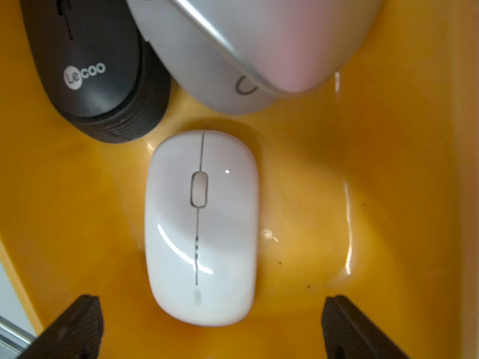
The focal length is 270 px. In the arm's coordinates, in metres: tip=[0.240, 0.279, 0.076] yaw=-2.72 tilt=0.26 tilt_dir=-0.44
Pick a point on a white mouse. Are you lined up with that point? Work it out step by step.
White mouse: at (202, 205)
Where the gripper would land: (234, 240)
Offset right in the image ≈ -0.017 m
Offset up in the image ≈ 0.016 m
Image right, in the arm's axes = (cos(yaw), sin(yaw)) = (cos(-2.72), sin(-2.72)) = (-0.912, -0.409)
Image up, in the arm's axes = (-sin(yaw), cos(yaw)) = (0.409, -0.912)
Move = offset right × image right + offset up × image up = -0.017 × (-0.912, -0.409) + 0.016 × (0.409, -0.912) = (0.022, -0.008) m
Goal = tip + move = (0.240, 0.279) + (0.022, -0.008) = (0.262, 0.271) m
Distance to move = √(0.022² + (-0.008)²) = 0.023 m
Lined up (within 0.02 m)? 0.023 ≥ 0.02, so no
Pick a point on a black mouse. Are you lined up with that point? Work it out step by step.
Black mouse: at (104, 77)
Where the gripper would land: (234, 240)
Offset right in the image ≈ -0.060 m
Offset up in the image ≈ 0.074 m
Image right, in the arm's axes = (cos(yaw), sin(yaw)) = (cos(-2.72), sin(-2.72)) = (-0.912, -0.409)
Image up, in the arm's axes = (-sin(yaw), cos(yaw)) = (0.409, -0.912)
Move = offset right × image right + offset up × image up = -0.060 × (-0.912, -0.409) + 0.074 × (0.409, -0.912) = (0.085, -0.043) m
Goal = tip + move = (0.240, 0.279) + (0.085, -0.043) = (0.325, 0.236) m
Distance to move = √(0.085² + (-0.043)²) = 0.095 m
Lined up (within 0.02 m)? 0.095 ≥ 0.02, so no
